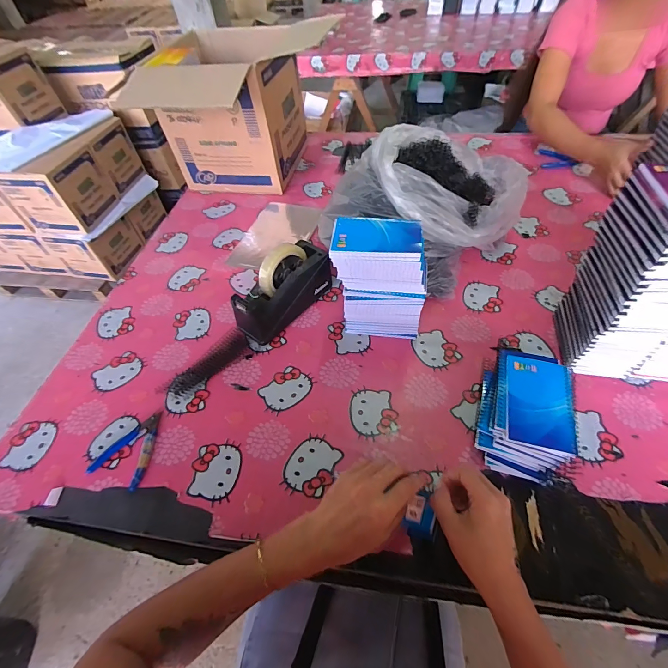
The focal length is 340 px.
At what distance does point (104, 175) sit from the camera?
1976 mm

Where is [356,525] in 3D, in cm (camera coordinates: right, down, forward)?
(2.4, 19.8, 35.0)

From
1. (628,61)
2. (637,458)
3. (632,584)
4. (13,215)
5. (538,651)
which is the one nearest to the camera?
(538,651)

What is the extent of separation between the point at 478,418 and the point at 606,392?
0.794 feet

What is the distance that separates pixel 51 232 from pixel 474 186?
2.176 metres

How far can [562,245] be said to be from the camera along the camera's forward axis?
0.774 m

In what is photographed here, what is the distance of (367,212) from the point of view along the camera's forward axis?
63.9 centimetres

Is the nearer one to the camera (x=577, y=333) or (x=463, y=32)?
(x=577, y=333)

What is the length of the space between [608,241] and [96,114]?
2720 millimetres

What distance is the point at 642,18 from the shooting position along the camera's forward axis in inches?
36.07

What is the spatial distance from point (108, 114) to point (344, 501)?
2686 millimetres

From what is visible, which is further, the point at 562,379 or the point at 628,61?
the point at 628,61

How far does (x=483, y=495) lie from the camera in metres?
0.363

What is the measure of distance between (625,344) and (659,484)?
0.197 metres

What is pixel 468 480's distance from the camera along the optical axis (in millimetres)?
382

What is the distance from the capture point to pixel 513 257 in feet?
2.510

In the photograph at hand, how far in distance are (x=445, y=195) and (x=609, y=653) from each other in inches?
55.99

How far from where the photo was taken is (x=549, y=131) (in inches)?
37.71

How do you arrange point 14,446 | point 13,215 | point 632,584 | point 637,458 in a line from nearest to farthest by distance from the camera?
point 632,584, point 637,458, point 14,446, point 13,215

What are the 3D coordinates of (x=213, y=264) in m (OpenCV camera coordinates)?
(-0.288, -0.168, 0.841)

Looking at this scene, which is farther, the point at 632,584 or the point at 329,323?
the point at 329,323

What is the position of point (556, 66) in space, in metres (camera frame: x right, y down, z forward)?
(0.604, -0.722, 0.926)

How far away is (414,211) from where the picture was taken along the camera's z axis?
599 millimetres
